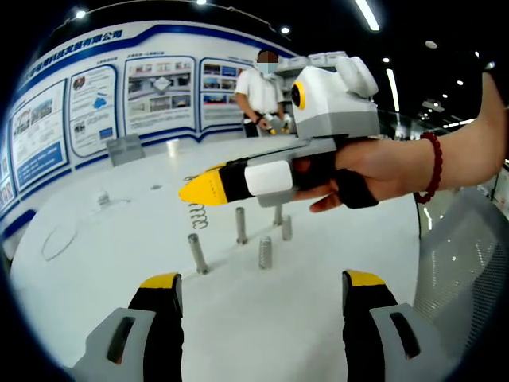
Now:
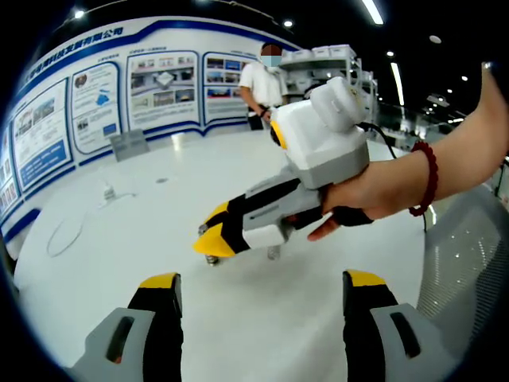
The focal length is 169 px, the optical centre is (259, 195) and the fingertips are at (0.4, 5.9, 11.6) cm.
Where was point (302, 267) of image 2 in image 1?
[299, 273]
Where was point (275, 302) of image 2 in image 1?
[273, 309]
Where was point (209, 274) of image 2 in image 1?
[205, 281]
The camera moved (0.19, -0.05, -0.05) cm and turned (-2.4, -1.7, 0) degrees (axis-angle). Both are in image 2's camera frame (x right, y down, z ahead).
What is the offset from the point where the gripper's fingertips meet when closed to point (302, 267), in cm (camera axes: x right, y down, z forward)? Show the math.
In image 1: (299, 273)
Lens distortion: small
Without the rotation = (299, 273) rotated by (2.4, 1.7, 0) degrees = (304, 265)
Parallax in x = 304 − 302 = 2 px, too small to triangulate
Depth by eye ≈ 19.0 cm
Right of the camera ≈ 5.4 cm
Down from the camera ≈ 8.8 cm
From the fingertips = (right, down, depth) − fingertips = (5.4, 8.8, 19.0) − (0.4, 5.9, 11.6) = (5.0, 2.9, 7.4) cm
Between the fingers? no
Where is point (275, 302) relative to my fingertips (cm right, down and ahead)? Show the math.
In image 1: (273, 309)
Lens distortion: too large to triangulate
Depth by eye ≈ 14.9 cm
Right of the camera ≈ 1.7 cm
Down from the camera ≈ 11.1 cm
From the fingertips = (right, down, depth) − fingertips = (1.7, 11.1, 14.9) − (0.4, 5.9, 11.6) = (1.3, 5.2, 3.3) cm
Between the fingers? no
